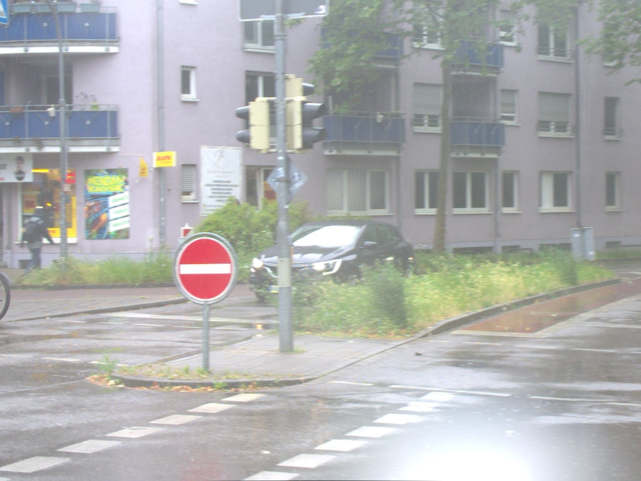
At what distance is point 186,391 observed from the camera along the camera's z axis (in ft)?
41.5

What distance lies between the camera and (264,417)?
42.1 ft

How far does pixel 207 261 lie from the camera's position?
42.7ft

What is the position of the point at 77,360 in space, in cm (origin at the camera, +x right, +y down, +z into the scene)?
(-227, 111, 1279)

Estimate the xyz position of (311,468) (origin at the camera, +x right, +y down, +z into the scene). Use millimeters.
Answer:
(-90, 2120, 12869)

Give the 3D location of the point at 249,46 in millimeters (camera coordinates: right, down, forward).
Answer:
(-2077, -5609, 40004)

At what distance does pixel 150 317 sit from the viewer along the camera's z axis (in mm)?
12973

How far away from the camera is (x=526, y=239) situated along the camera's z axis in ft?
158

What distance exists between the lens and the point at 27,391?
12.7 m

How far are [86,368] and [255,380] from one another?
1.59 m

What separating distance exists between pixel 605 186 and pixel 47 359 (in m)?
40.5

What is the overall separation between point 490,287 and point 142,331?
10.3 m

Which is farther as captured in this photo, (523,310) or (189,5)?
(189,5)

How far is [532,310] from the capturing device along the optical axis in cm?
2233

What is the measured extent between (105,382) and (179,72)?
26211mm

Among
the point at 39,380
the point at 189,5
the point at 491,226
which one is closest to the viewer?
the point at 39,380

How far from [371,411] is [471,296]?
7.86 m

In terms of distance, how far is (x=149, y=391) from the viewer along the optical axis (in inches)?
499

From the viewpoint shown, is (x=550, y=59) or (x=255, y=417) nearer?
(x=255, y=417)

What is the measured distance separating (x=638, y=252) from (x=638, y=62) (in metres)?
9.66

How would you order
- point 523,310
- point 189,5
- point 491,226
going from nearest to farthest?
1. point 523,310
2. point 189,5
3. point 491,226

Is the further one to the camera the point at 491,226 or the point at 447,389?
the point at 491,226

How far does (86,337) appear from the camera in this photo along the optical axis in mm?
12822
